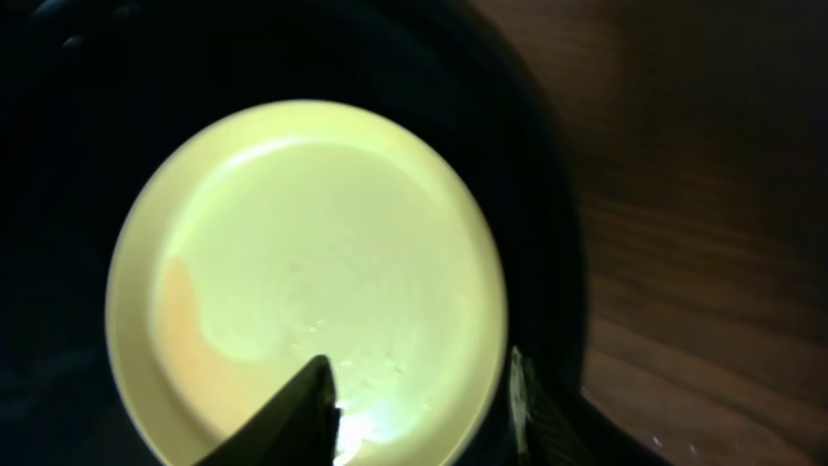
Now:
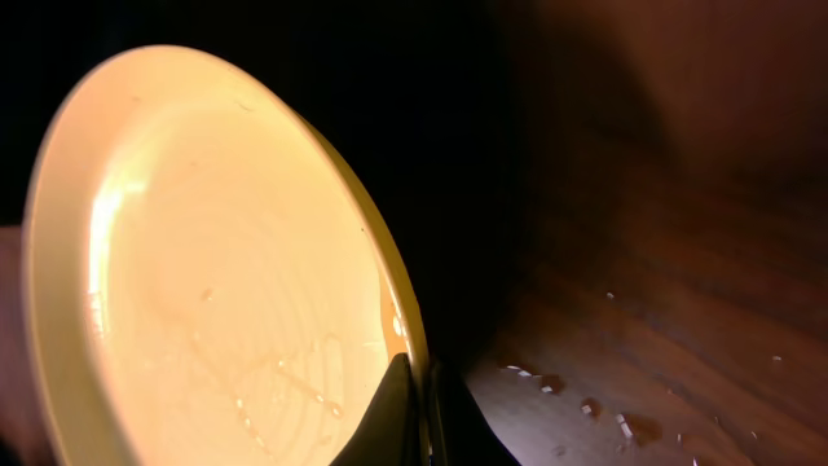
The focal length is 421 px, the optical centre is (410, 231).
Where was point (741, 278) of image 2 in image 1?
[753, 307]
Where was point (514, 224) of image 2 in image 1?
[563, 289]
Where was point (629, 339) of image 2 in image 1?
[682, 373]
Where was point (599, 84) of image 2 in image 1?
[614, 163]
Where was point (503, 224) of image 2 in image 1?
[555, 291]
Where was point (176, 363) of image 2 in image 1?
out of view
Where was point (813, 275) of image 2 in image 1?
[797, 296]
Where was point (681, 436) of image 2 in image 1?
[741, 446]
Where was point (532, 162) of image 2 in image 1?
[569, 232]
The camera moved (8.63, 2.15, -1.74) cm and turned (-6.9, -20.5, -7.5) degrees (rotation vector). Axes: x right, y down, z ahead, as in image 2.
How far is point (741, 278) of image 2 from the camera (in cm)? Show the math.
Match in image 1: (753, 307)
Lens distortion: small
Corrected for the turn = (753, 307) rotated by (6.9, 20.5, 7.5) degrees = (1089, 358)
Shift in x = 1089 − 741 = 348 px
Pixels from centre = 1089 − 410 = 679 px
Depth = (focal length × move right − pixels from centre × move ahead) ÷ shift = (421 × 8.63 − 679 × (-1.74)) ÷ 348 = (3633.23 − (-1181.46)) ÷ 348 = 4814.69 ÷ 348 = 13.8 cm
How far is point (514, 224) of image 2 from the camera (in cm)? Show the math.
Match in image 1: (563, 289)
Lens distortion: small
Corrected for the turn = (563, 289) rotated by (6.9, 20.5, 7.5) degrees = (756, 280)
Shift in x = 756 − 514 = 242 px
Pixels from centre = 756 − 410 = 346 px
Depth = (focal length × move right − pixels from centre × move ahead) ÷ shift = (421 × 8.63 − 346 × (-1.74)) ÷ 242 = (3633.23 − (-602.04)) ÷ 242 = 4235.27 ÷ 242 = 17.5 cm
